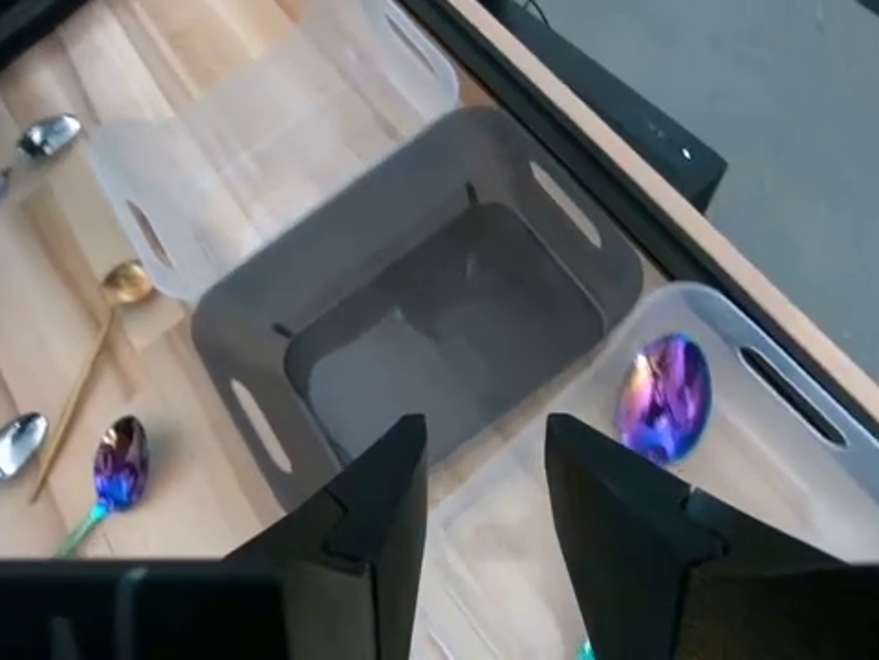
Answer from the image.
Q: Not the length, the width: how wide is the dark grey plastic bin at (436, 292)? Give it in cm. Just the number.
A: 20.1
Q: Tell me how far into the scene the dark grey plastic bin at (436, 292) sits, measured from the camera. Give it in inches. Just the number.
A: 14.4
